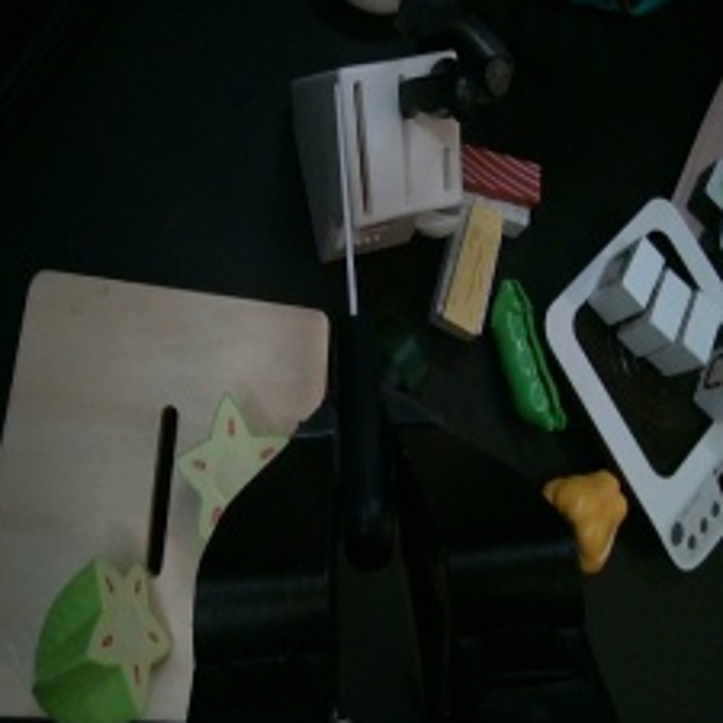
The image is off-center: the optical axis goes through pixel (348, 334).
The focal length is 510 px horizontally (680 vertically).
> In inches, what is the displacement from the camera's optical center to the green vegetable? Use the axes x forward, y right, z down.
(13.7, 4.6, 0.4)
